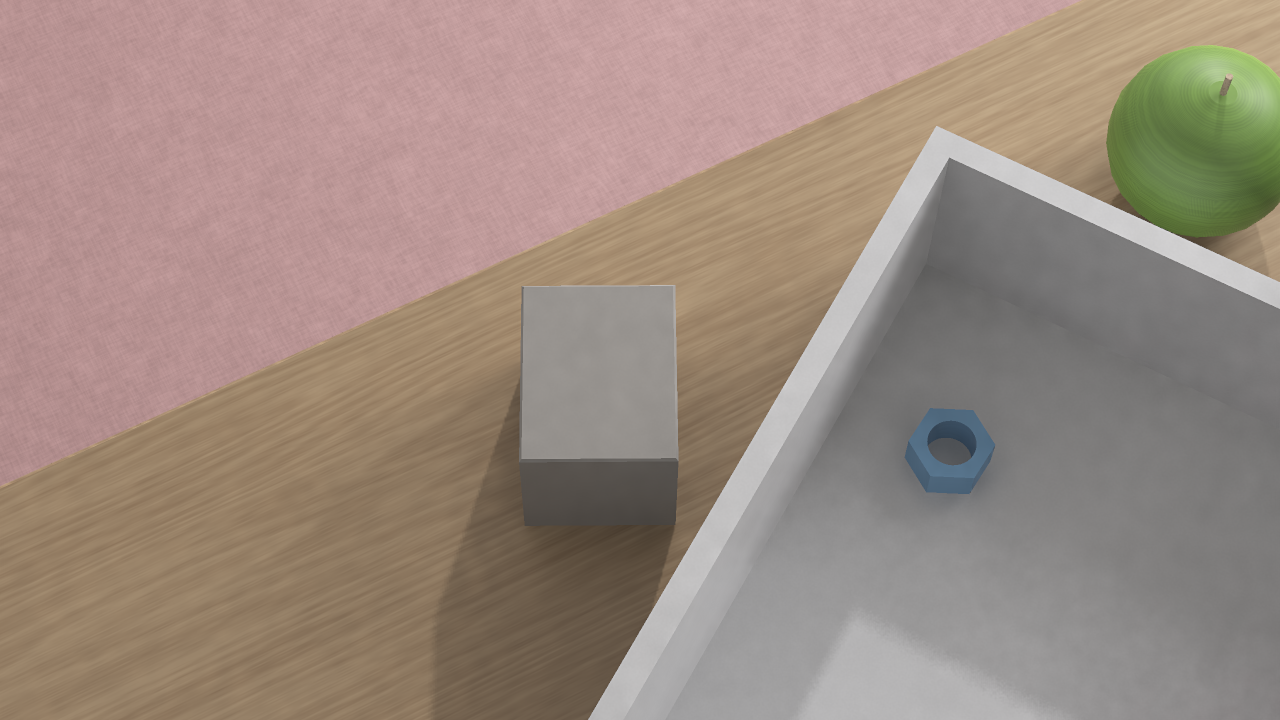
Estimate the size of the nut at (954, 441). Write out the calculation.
Actual size ≈ 3.2 cm
Endpoints: (924, 489), (974, 412)
Size in the image = sqrt((974 - 924)^2 + (489 - 412)^2) = 92 px
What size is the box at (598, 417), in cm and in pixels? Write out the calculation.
Actual size ≈ 8.1 cm
Endpoints: (597, 286), (599, 524)
Size in the image = sqrt((599 - 597)^2 + (524 - 286)^2) = 238 px
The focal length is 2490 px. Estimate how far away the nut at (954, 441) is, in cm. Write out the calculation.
Distance = focal length * actual size / size in the image = 2490 * 3.2 / 92 = 86.6 cm
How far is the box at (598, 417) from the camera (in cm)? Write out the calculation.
Distance = focal length * actual size / size in the image = 2490 * 8.1 / 238 = 84.7 cm
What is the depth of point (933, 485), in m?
0.849
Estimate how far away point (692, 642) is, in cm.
79.5
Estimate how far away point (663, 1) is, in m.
2.090
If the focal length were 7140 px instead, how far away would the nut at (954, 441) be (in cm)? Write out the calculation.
Distance = focal length * actual size / size in the image = 7140 * 3.2 / 92 = 248.3 cm
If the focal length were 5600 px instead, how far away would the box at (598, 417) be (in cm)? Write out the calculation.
Distance = focal length * actual size / size in the image = 5600 * 8.1 / 238 = 190.6 cm
